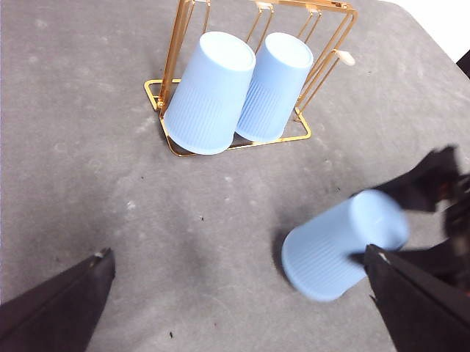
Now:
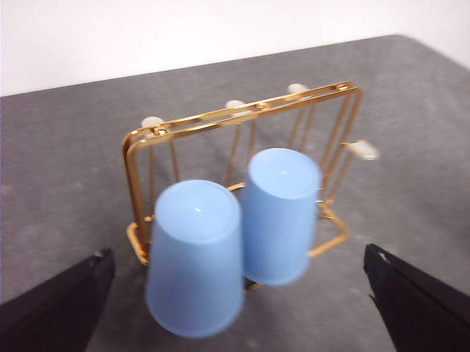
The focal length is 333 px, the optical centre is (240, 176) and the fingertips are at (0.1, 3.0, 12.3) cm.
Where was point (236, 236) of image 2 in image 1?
[248, 80]
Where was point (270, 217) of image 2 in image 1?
[271, 79]
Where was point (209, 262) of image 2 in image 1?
[227, 87]
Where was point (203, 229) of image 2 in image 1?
[230, 62]
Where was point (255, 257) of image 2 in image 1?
[249, 113]
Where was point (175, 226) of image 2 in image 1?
[211, 54]
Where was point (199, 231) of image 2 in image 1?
[227, 61]
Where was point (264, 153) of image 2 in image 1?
[277, 34]
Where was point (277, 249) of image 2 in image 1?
[266, 109]
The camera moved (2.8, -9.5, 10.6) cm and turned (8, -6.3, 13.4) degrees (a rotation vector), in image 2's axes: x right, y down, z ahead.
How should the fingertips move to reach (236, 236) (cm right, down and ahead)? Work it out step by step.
Same point in image 1: (248, 80)
Lens distortion: small
Without the rotation = (248, 80) rotated by (-8, 6.3, -13.4) degrees = (267, 125)
Shift in y = 125 − 236 = -111 px
Pixels from centre = 125 − 176 = -51 px
Depth = (focal length × move down − pixels from centre × move ahead) ÷ shift = (333 × (-9.5) − (-51) × 10.6) ÷ (-111) = (-3163.5 − (-540.6)) ÷ (-111) = -2622.9 ÷ (-111) = 23.6 cm
Right of the camera = (x − centre x) × depth ÷ focal length = (236 − 240) × 23.6 ÷ 333 = -0.3 cm
Down from the camera = (y − centre y) × depth ÷ focal length = (236 − 176) × 23.6 ÷ 333 = 4.3 cm
Offset = (right, down, depth) − fingertips = (-0.3, 4.3, 23.6) − (0.1, 3.0, 12.3) = (-0.4, 1.3, 11.3) cm
Between the fingers? no
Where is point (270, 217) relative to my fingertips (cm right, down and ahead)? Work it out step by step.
Same point in image 1: (271, 79)
Lens distortion: small
Without the rotation = (271, 79) rotated by (-8, 6.3, -13.4) degrees = (289, 118)
Shift in y = 118 − 217 = -99 px
Pixels from centre = 118 − 176 = -58 px
Depth = (focal length × move down − pixels from centre × move ahead) ÷ shift = (333 × (-9.5) − (-58) × 10.6) ÷ (-99) = (-3163.5 − (-614.8)) ÷ (-99) = -2548.7 ÷ (-99) = 25.7 cm
Right of the camera = (x − centre x) × depth ÷ focal length = (270 − 240) × 25.7 ÷ 333 = 2.3 cm
Down from the camera = (y − centre y) × depth ÷ focal length = (217 − 176) × 25.7 ÷ 333 = 3.2 cm
Offset = (right, down, depth) − fingertips = (2.3, 3.2, 25.7) − (0.1, 3.0, 12.3) = (2.2, 0.2, 13.4) cm
Between the fingers? no
